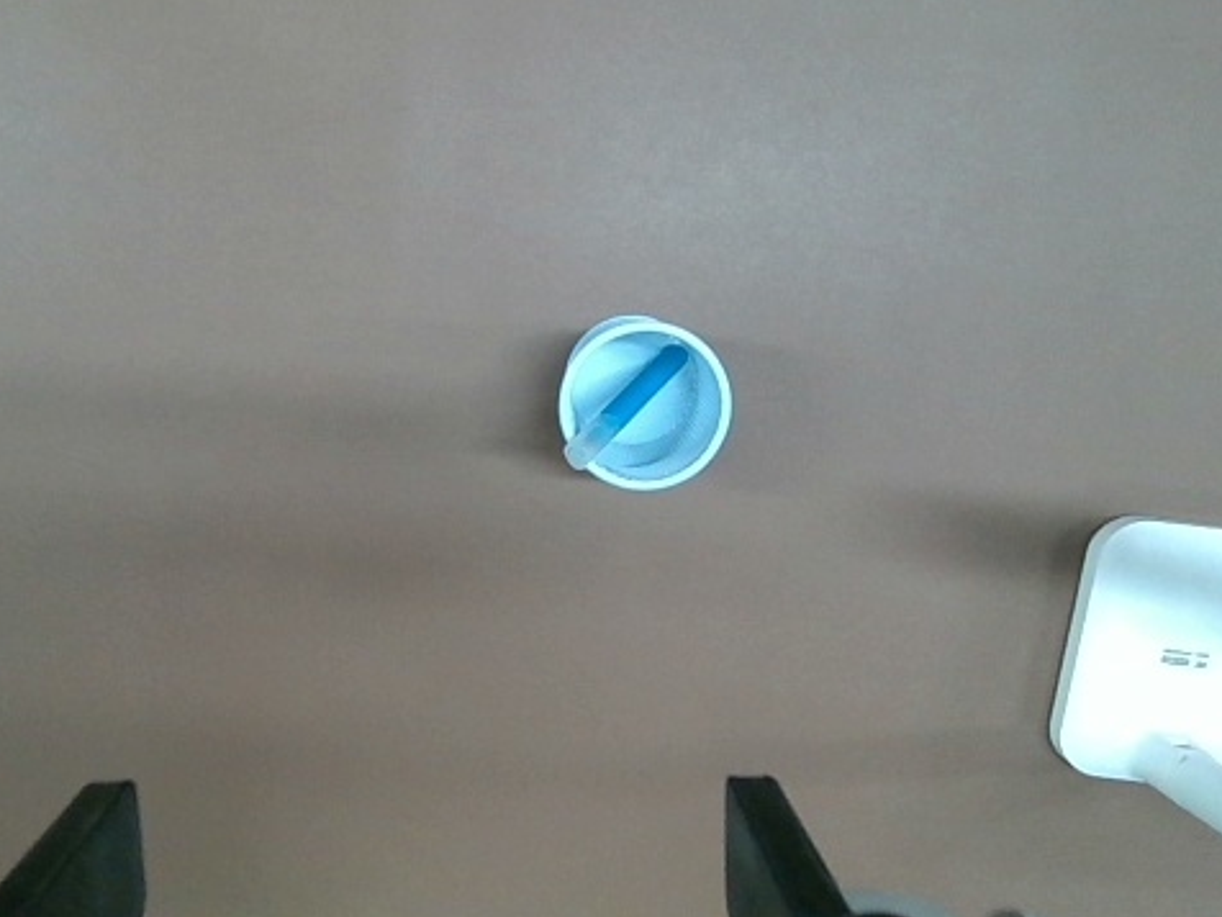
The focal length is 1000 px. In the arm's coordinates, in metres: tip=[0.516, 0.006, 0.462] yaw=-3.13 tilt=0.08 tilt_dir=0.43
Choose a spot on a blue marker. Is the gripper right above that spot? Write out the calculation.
Blue marker: at (591, 440)
Spot straight below the gripper: (528, 418)
Offset right in the image ≈ 0.036 m
Offset up in the image ≈ 0.002 m
Image right, in the arm's axes = (cos(yaw), sin(yaw)) = (cos(-3.13), sin(-3.13)) = (-1.000, -0.012)
Image up, in the arm's axes = (-sin(yaw), cos(yaw)) = (0.012, -1.000)
Move = offset right × image right + offset up × image up = 0.036 × (-1.000, -0.012) + 0.002 × (0.012, -1.000) = (-0.036, -0.002) m
New position = tip + move = (0.516, 0.006) + (-0.036, -0.002) = (0.480, 0.004) m
Length of the move = √((-0.036)² + (-0.002)²) = 0.036 m
Lined up (within 0.02 m)? 0.036 ≥ 0.02, so no
